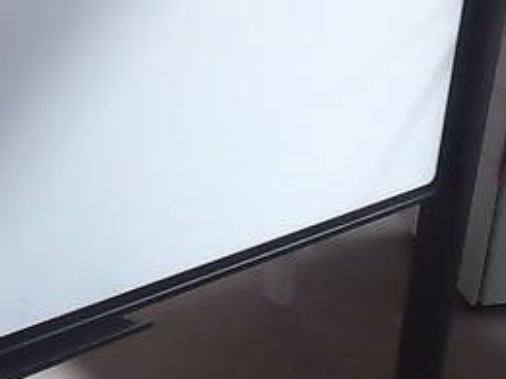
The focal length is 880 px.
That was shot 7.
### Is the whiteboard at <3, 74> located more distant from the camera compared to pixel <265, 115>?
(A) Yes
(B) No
B

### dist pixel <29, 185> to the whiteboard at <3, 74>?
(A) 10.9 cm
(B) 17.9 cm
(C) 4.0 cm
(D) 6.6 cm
D

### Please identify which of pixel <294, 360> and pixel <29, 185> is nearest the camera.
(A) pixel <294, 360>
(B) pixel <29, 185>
B

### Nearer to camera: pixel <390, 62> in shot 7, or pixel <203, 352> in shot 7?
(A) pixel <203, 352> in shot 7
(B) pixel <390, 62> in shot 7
B

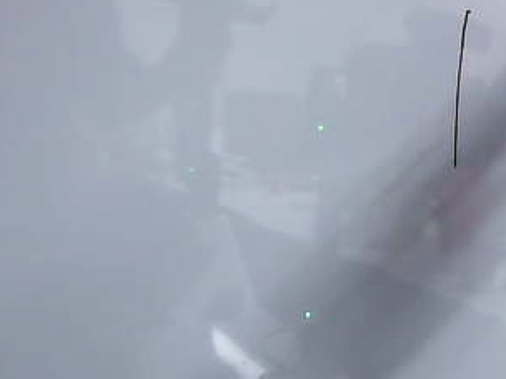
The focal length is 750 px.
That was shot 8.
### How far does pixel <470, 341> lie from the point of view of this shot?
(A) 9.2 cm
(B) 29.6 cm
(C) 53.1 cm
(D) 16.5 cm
C

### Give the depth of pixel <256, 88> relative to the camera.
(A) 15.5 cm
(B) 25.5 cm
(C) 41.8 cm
C

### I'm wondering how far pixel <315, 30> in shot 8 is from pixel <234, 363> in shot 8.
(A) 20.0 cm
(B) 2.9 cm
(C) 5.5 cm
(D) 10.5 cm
A

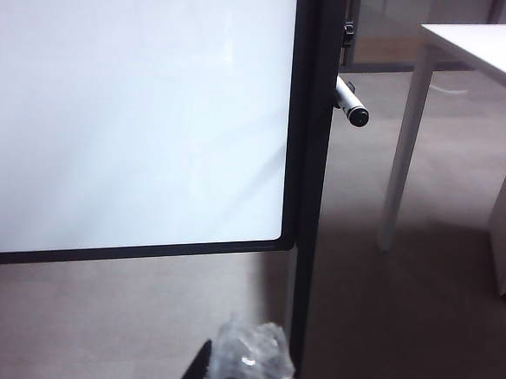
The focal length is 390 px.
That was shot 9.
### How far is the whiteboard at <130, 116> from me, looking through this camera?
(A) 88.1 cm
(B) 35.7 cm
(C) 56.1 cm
B

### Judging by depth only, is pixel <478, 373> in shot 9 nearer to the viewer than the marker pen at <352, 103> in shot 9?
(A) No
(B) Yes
A

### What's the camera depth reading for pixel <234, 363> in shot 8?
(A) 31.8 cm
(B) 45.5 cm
B

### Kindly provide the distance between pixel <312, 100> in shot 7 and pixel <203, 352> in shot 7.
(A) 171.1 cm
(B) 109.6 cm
B

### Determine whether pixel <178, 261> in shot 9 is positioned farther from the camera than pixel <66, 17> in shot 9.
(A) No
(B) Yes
B

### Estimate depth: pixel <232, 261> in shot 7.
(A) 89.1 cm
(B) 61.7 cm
B

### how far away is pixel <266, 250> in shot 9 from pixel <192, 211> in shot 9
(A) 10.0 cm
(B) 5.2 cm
A

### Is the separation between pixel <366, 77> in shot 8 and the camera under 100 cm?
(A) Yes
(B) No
A

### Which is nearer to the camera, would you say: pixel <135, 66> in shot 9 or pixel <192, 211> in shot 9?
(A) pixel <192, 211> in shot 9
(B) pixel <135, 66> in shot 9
B

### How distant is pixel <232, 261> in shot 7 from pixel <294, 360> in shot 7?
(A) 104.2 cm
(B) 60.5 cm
A

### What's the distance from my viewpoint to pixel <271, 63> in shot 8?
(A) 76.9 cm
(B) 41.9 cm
B

